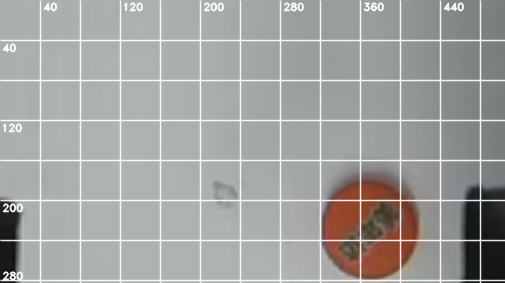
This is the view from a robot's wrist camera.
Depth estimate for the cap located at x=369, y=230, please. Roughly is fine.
Approx. 31 cm.

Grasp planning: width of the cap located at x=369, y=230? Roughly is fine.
Approx. 3 cm.

